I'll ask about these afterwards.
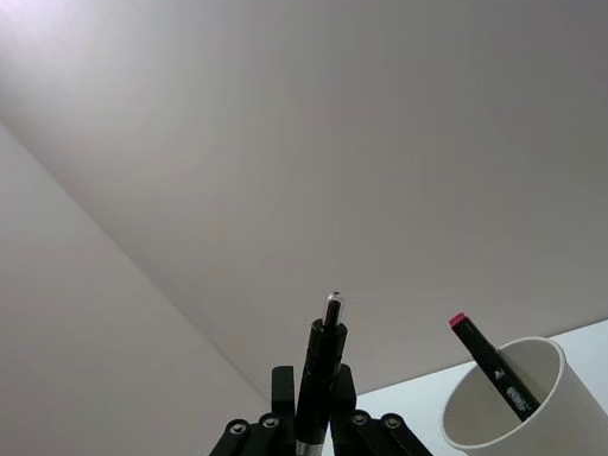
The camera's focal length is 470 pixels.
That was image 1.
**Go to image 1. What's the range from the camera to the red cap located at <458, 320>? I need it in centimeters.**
~33.1 cm

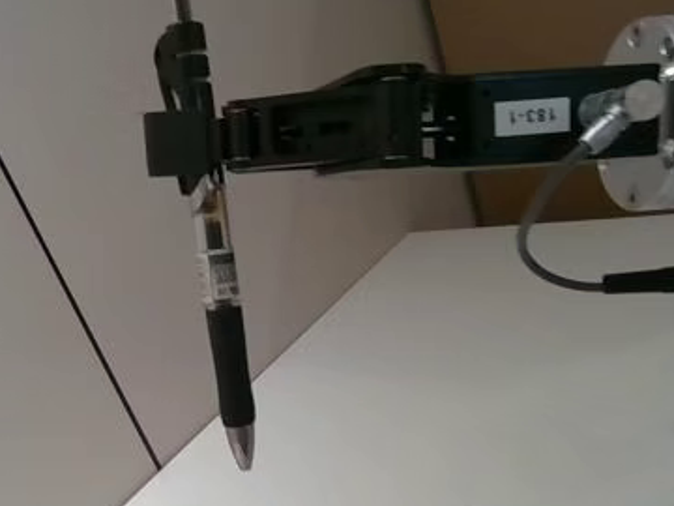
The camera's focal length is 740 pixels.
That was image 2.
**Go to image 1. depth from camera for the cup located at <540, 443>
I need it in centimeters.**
~24.1 cm

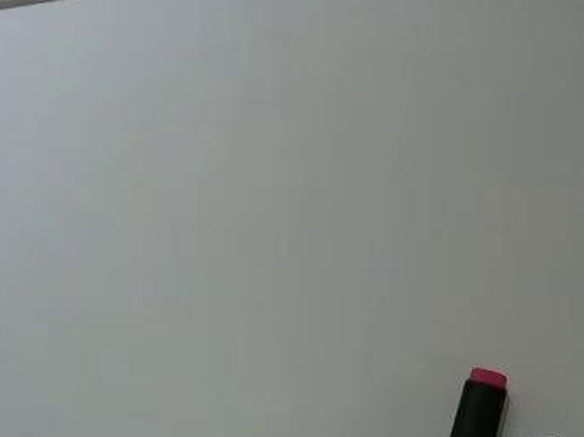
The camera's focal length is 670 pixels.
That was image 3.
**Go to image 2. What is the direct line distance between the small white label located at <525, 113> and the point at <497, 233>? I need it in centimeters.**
~61.3 cm

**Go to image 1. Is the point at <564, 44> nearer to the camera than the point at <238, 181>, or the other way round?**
the point at <564, 44>

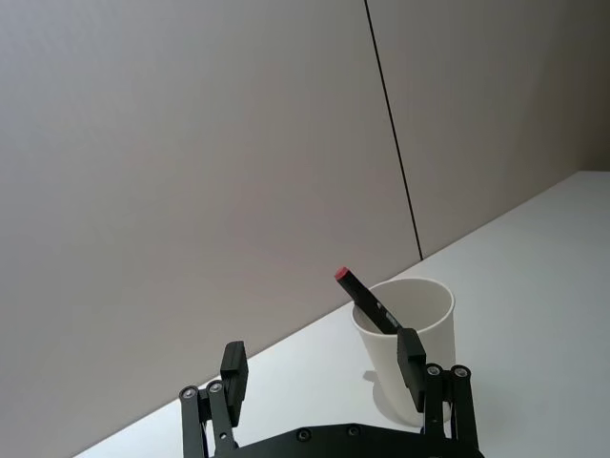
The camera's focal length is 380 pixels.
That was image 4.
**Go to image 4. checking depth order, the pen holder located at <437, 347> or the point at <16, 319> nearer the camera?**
the pen holder located at <437, 347>

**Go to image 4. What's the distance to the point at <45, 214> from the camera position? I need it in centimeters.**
~37.0 cm

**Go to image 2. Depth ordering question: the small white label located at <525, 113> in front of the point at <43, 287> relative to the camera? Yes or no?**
yes

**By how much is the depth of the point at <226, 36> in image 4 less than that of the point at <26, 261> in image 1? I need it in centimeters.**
36.7 cm

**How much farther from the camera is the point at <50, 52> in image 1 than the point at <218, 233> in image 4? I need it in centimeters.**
23.4 cm

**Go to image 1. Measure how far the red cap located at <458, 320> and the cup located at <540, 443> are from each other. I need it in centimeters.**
~10.3 cm

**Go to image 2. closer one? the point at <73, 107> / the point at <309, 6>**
the point at <73, 107>

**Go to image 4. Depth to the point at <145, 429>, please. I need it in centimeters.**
~42.7 cm

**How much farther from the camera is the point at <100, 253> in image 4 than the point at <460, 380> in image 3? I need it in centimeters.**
17.6 cm

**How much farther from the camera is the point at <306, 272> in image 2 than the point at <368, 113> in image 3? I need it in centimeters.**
43.1 cm

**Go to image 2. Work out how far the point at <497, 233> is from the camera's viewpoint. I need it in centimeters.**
~81.5 cm

